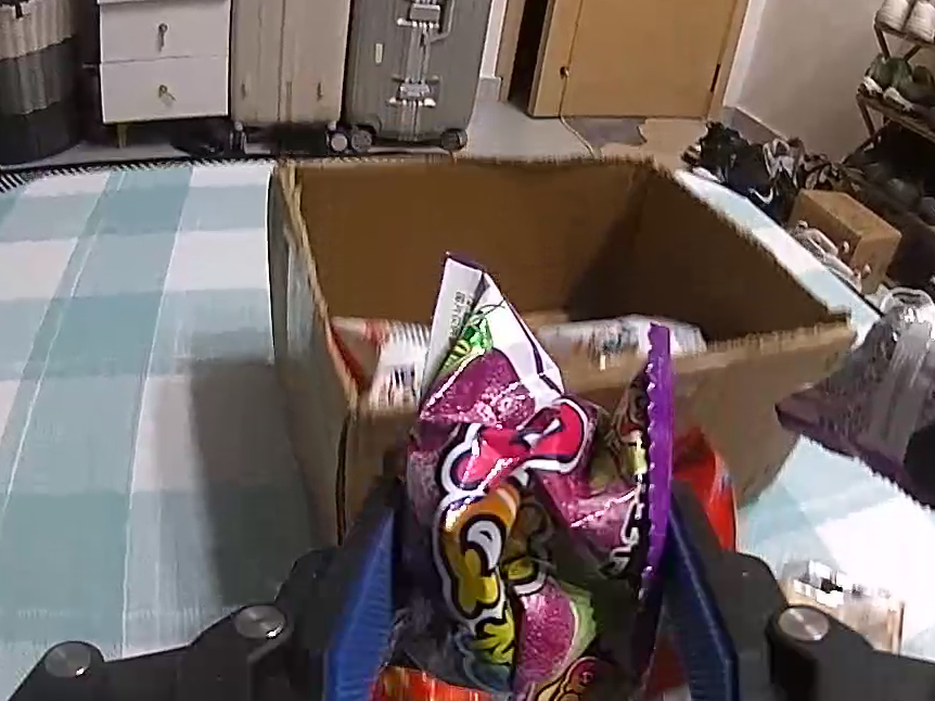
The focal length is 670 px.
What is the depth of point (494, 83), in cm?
268.9
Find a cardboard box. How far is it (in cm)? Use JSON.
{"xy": [868, 241], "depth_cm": 183.8}
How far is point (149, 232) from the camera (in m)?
0.521
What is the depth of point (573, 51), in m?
2.570
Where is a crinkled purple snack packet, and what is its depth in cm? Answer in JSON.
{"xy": [537, 496], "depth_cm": 10.1}
